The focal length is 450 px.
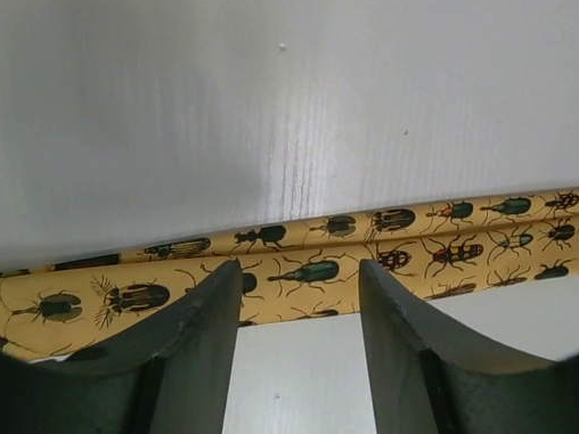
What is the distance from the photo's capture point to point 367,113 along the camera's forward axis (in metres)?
0.184

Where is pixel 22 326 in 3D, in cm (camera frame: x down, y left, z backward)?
(3.7, 9.0, -15.0)

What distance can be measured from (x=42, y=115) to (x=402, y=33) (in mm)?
138

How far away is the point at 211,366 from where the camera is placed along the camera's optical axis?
0.104 metres

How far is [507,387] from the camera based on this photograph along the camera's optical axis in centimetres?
4.3

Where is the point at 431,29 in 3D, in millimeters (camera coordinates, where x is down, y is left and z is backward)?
(-79, -60, -183)

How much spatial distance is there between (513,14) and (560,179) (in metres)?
0.093

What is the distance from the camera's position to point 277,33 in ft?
0.534

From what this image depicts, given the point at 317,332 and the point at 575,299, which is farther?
the point at 575,299

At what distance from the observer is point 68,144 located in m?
0.151

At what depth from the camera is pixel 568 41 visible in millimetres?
209

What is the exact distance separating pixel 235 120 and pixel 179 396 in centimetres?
11.1

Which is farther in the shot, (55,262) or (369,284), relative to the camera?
(55,262)

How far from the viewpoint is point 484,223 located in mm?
212

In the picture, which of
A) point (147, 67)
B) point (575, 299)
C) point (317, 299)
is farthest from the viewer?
point (575, 299)

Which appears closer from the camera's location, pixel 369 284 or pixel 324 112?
pixel 369 284

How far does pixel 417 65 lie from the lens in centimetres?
18.5

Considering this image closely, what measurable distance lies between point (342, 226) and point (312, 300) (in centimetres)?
3.4

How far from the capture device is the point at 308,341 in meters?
0.211

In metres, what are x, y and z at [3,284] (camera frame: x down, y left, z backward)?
(0.023, 0.096, -0.151)

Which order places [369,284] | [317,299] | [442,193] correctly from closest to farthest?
[369,284] → [317,299] → [442,193]

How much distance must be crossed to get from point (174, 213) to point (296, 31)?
8.3 cm

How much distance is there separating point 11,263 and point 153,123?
2.74 inches
